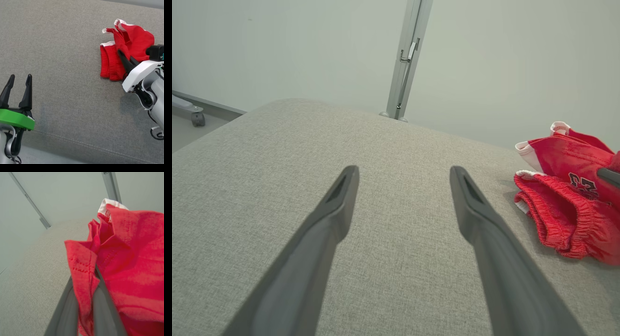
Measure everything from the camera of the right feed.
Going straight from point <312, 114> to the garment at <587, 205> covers 17 inches.
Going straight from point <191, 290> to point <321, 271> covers 7 inches.
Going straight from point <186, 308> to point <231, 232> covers 3 inches.
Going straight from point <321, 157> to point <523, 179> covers 11 inches.
